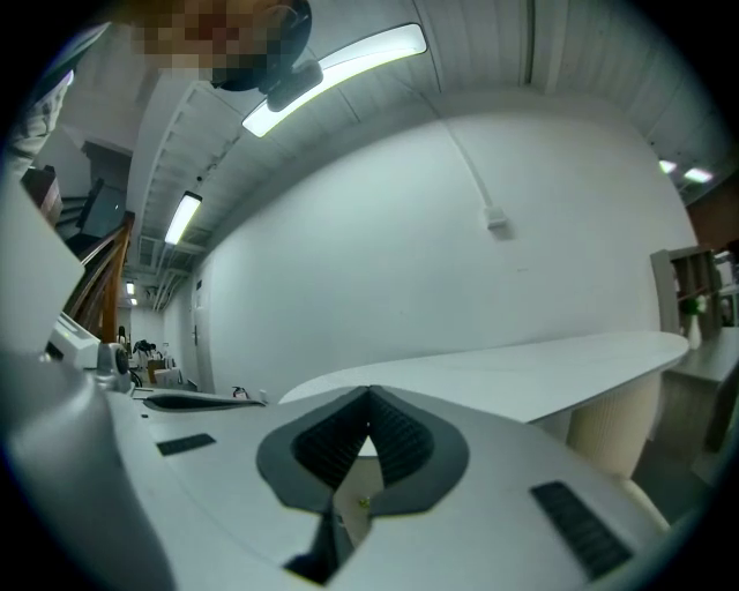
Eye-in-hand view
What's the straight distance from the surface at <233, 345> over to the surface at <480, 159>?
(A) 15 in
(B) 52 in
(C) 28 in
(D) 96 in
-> D
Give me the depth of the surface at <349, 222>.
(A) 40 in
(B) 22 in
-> A
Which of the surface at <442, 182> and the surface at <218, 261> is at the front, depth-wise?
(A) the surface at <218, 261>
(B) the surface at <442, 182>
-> B
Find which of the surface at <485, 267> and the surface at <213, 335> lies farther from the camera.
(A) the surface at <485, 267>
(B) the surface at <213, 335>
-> B
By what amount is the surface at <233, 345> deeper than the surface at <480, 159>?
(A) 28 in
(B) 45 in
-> A
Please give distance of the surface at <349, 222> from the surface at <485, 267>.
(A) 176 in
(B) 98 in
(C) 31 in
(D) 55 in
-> C
